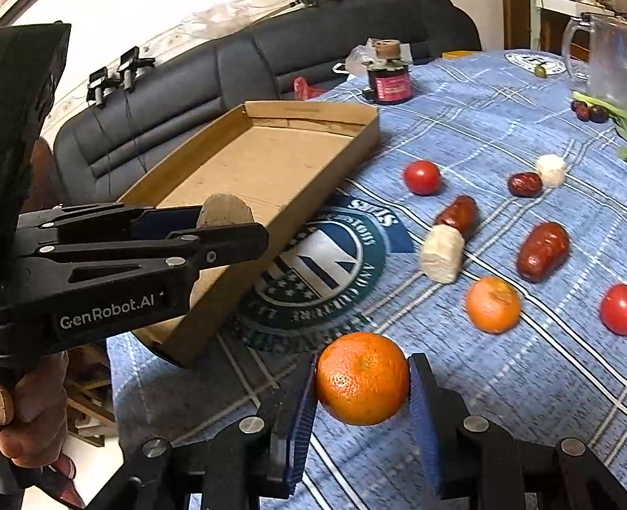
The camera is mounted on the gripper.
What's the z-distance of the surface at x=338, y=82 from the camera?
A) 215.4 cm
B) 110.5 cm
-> B
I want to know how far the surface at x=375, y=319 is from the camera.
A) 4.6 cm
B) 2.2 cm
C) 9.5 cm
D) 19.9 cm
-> D
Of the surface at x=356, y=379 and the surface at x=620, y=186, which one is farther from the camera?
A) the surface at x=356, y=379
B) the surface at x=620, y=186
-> B
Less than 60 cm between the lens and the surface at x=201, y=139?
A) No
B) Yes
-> B
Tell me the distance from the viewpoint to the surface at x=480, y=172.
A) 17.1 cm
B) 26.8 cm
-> B
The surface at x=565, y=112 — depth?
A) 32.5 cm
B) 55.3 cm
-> A
